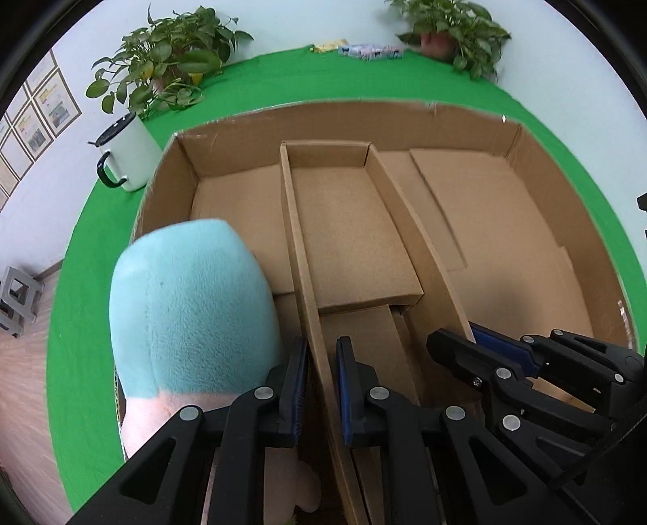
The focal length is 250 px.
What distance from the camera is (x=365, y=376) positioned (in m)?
0.088

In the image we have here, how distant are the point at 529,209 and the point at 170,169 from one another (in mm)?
389

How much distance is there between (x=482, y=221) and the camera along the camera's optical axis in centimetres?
20.4

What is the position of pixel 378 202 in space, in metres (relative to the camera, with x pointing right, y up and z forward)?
(0.039, 0.054, 0.168)

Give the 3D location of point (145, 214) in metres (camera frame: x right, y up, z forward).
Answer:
(-0.130, 0.047, 0.142)

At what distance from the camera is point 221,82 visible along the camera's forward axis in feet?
1.559

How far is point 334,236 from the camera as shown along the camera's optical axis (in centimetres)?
15.2

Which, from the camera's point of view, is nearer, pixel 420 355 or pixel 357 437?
pixel 357 437

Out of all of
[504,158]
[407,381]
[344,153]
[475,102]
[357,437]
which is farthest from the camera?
[475,102]

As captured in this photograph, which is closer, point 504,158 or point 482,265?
point 482,265

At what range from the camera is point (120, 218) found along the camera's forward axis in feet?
0.871

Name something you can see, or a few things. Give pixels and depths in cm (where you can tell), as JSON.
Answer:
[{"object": "narrow cardboard tray", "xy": [348, 226], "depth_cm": 15.6}, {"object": "large open cardboard box", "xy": [525, 226], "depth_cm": 20.3}, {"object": "black handle", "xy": [102, 172]}]

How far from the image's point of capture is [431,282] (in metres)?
0.130

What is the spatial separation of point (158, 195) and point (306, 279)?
147 millimetres

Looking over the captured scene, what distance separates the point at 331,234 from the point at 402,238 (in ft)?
0.149

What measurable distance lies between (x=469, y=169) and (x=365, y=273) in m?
0.214

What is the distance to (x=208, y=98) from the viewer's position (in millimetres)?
422

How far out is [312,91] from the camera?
37.6cm
